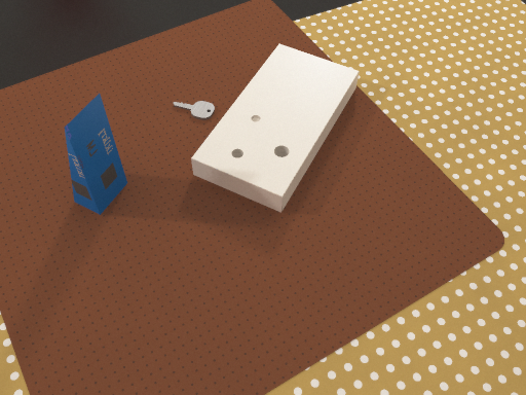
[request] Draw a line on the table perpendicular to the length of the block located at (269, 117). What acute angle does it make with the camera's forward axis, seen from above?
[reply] 63 degrees.
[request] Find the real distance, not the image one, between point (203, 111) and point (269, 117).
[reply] 3 inches.
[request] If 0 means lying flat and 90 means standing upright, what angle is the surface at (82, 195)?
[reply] 90 degrees.
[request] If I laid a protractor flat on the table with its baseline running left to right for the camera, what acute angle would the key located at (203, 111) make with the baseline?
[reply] 18 degrees.
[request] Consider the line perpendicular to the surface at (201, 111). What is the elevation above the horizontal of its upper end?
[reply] 89 degrees.
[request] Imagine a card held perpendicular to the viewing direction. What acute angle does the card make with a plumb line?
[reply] 55 degrees.
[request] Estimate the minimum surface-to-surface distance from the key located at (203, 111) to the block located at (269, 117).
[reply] 1 inch.
